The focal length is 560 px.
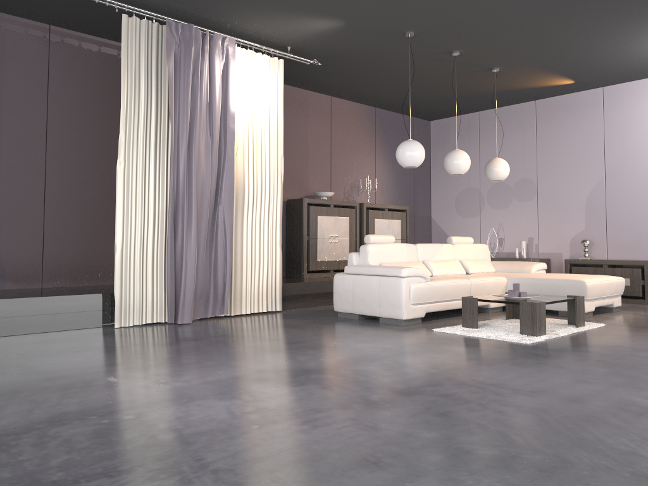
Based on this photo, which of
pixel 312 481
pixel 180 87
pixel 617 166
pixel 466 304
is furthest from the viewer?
pixel 617 166

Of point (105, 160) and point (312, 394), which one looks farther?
point (105, 160)

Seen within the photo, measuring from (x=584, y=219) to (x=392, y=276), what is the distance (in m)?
4.24

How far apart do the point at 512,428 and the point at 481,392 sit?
56cm

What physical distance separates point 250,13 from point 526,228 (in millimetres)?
5508

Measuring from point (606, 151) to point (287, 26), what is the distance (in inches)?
195

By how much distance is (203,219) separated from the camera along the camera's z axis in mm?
5438

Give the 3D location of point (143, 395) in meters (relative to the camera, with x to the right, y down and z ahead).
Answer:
(-0.87, 0.88, 2.72)

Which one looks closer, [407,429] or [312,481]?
[312,481]

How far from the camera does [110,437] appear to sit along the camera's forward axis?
2129mm

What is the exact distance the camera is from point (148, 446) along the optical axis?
6.68 ft

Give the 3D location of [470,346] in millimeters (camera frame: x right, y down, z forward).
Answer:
(1070, 958, 4095)

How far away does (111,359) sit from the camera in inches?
141

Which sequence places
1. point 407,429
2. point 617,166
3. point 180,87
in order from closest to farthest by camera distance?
point 407,429, point 180,87, point 617,166

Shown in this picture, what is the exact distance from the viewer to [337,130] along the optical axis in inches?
337

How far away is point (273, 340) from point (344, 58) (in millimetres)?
3821

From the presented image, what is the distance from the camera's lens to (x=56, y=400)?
2.64 m

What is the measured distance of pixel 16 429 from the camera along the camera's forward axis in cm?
221

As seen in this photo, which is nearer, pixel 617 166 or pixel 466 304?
pixel 466 304

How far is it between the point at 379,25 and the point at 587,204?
14.3ft

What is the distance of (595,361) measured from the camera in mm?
3563

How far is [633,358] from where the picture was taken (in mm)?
3667

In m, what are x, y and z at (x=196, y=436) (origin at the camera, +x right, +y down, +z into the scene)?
(-0.49, 0.85, 2.14)
